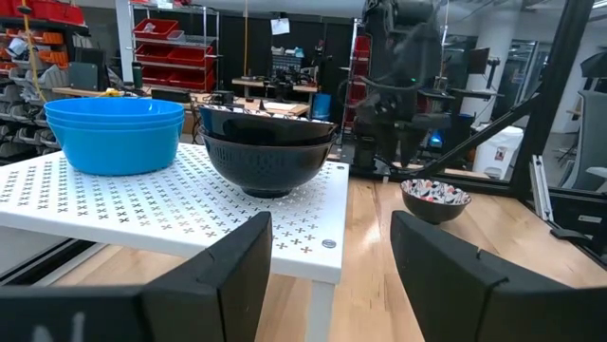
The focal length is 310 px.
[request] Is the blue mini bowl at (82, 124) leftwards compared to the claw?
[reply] Yes.
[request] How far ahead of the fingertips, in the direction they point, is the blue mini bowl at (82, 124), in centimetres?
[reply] Along the tool axis, the blue mini bowl at (82, 124) sits beyond the tool tip by 15.4 centimetres.
